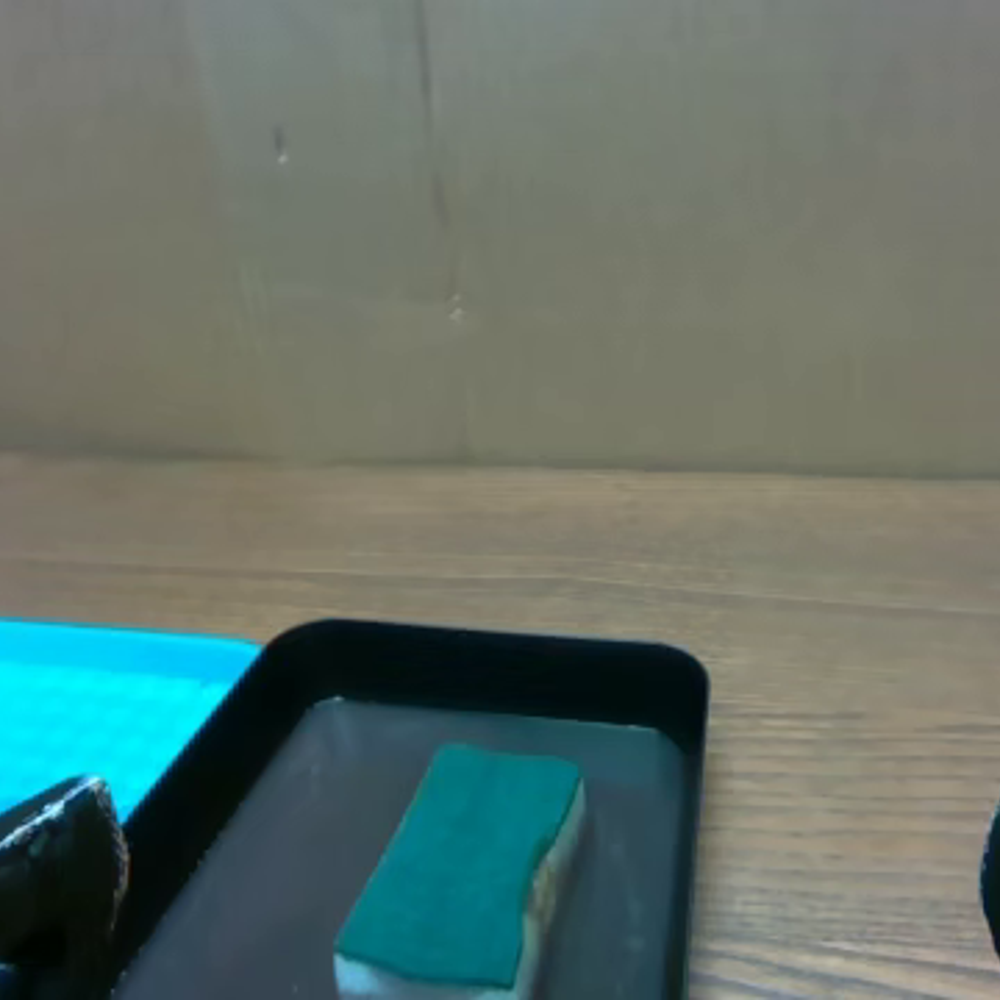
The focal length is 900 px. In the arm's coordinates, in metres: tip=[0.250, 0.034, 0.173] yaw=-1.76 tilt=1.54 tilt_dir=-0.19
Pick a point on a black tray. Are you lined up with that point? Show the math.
Black tray: at (262, 823)
Where the gripper would land if lowered straight down: below the picture
Offset right in the picture ≈ -0.119 m
Offset up in the picture ≈ 0.184 m
Picture right, in the arm's axes = (cos(yaw), sin(yaw)) = (cos(-1.76), sin(-1.76)) = (-0.188, -0.982)
Picture up, in the arm's axes = (-sin(yaw), cos(yaw)) = (0.982, -0.188)
Move = offset right × picture right + offset up × picture up = -0.119 × (-0.188, -0.982) + 0.184 × (0.982, -0.188) = (0.203, 0.082) m
Target = tip + move = (0.250, 0.034) + (0.203, 0.082) = (0.453, 0.116) m
Length of the move = √(0.203² + 0.082²) = 0.219 m
Lined up (within 0.02 m)? 0.219 ≥ 0.02, so no
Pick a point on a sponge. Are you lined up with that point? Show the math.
Sponge: at (448, 926)
Where the gripper would land if lowered straight down: below the picture
Offset right in the picture ≈ -0.037 m
Offset up in the picture ≈ 0.112 m
Picture right, in the arm's axes = (cos(yaw), sin(yaw)) = (cos(-1.76), sin(-1.76)) = (-0.188, -0.982)
Picture up, in the arm's axes = (-sin(yaw), cos(yaw)) = (0.982, -0.188)
Move = offset right × picture right + offset up × picture up = -0.037 × (-0.188, -0.982) + 0.112 × (0.982, -0.188) = (0.117, 0.015) m
Target = tip + move = (0.250, 0.034) + (0.117, 0.015) = (0.367, 0.049) m
Length of the move = √(0.117² + 0.015²) = 0.118 m
Lined up (within 0.02 m)? 0.118 ≥ 0.02, so no
